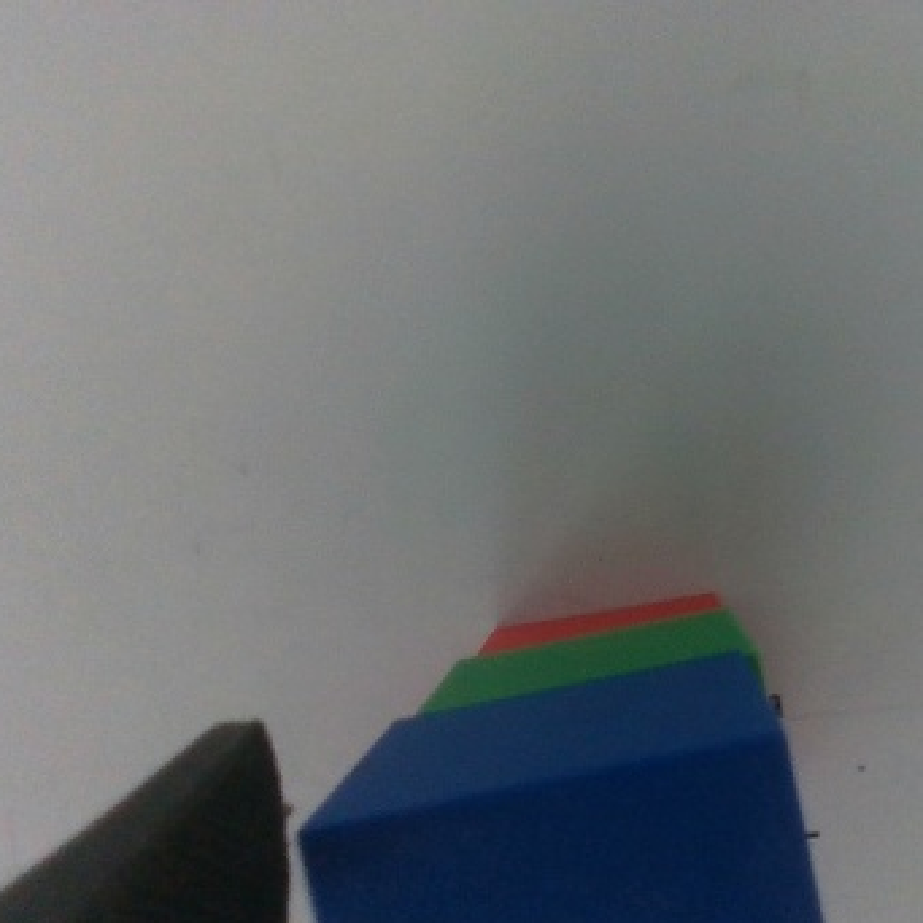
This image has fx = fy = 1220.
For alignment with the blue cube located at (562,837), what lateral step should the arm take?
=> 0.012 meters to the left.
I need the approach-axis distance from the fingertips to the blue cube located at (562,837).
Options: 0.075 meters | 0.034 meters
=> 0.034 meters
